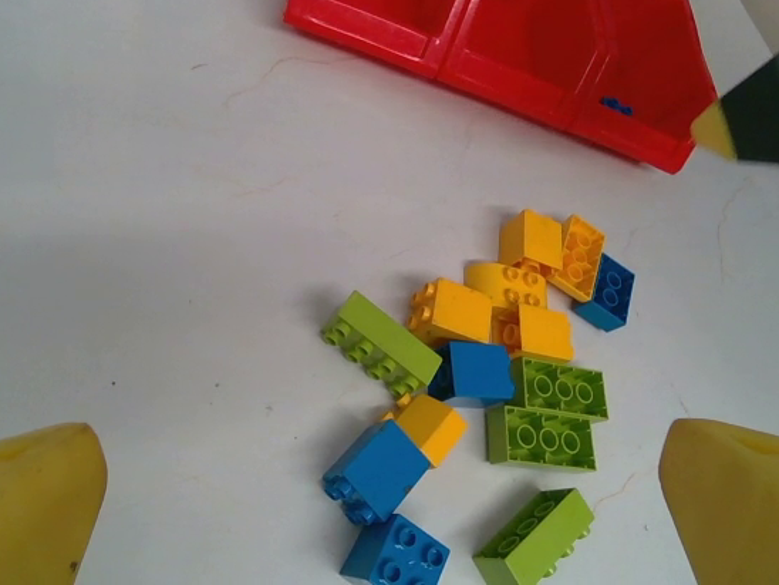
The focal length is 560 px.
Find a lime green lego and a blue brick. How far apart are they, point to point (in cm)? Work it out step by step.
Lime green lego: pixel (375, 342), depth ≈ 30.4 cm
Blue brick: pixel (381, 467), depth ≈ 27.5 cm
Offset across the image ≈ 5.7 cm
Depth offset = 30.4 - 27.5 = 2.9 cm
Total distance = sqrt(offset across the image^2 + depth offset^2) = sqrt(5.7^2 + 2.9^2) = 6.4 cm
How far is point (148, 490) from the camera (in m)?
0.260
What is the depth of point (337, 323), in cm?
30.7
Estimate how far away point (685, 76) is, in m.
0.494
